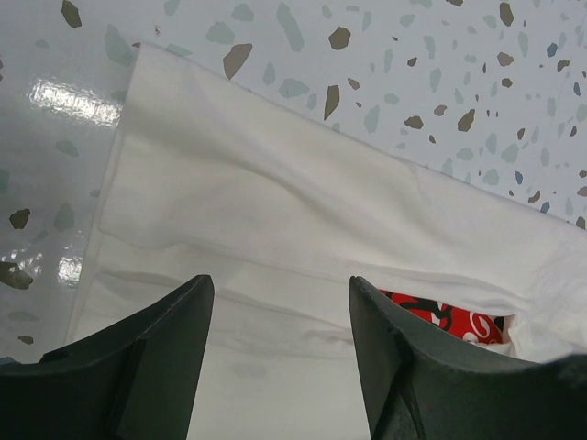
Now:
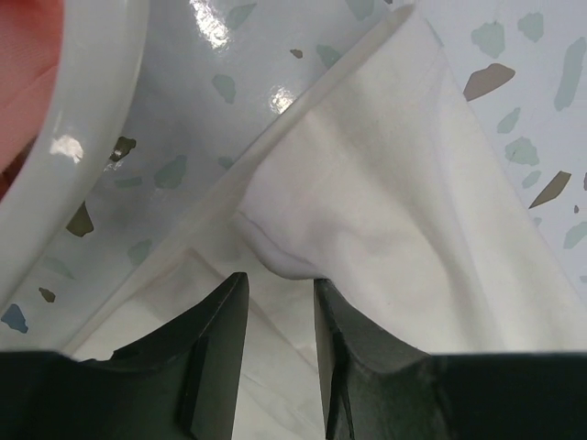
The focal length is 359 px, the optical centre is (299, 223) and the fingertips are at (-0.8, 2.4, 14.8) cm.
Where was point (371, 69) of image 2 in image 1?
[134, 90]
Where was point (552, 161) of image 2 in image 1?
[318, 83]
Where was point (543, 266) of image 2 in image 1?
[356, 151]
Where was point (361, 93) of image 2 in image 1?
[139, 106]
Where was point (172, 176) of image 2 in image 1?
[66, 219]
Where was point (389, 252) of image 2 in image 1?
[230, 195]
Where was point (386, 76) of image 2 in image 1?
[146, 89]
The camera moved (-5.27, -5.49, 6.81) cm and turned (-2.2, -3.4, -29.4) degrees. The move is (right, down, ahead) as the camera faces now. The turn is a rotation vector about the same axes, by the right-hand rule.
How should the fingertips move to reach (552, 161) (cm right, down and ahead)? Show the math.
In image 1: (318, 83)
Lens distortion: small
Corrected for the turn = (318, 83) rotated by (2.2, 3.4, 29.4) degrees = (411, 100)
Disparity in x = 411 - 552 = -141 px
Pixels from centre = 411 - 299 = 112 px
Depth = (focal length × move right - pixels from centre × move ahead) / disparity = (359 × (-5.27) - 112 × 6.81) / (-141) = (-1891.93 - 762.72) / (-141) = -2654.65 / (-141) = 18.8 cm
Right of the camera ≈ 13.5 cm
Down from the camera ≈ -3.3 cm
Offset = (right, down, depth) - fingertips = (13.5, -3.3, 18.8) - (-0.8, 2.4, 14.8) = (14.3, -5.7, 4.0) cm
Between the fingers? no
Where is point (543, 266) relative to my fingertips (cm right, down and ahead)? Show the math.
In image 1: (356, 151)
Lens distortion: small
Corrected for the turn = (356, 151) rotated by (2.2, 3.4, 29.4) degrees = (410, 180)
Disparity in x = 410 - 543 = -133 px
Pixels from centre = 410 - 299 = 111 px
Depth = (focal length × move right - pixels from centre × move ahead) / disparity = (359 × (-5.27) - 111 × 6.81) / (-133) = (-1891.93 - 755.91) / (-133) = -2647.84 / (-133) = 19.9 cm
Right of the camera ≈ 13.7 cm
Down from the camera ≈ 2.4 cm
Offset = (right, down, depth) - fingertips = (13.7, 2.4, 19.9) - (-0.8, 2.4, 14.8) = (14.5, 0.0, 5.1) cm
Between the fingers? no
